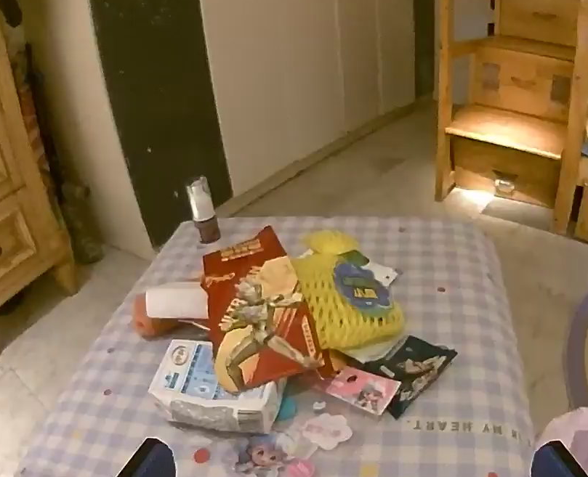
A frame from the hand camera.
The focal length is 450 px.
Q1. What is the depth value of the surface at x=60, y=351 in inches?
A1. 45.1 in

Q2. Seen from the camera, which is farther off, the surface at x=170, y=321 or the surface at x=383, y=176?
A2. the surface at x=383, y=176

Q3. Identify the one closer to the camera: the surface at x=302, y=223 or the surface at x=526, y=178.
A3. the surface at x=302, y=223

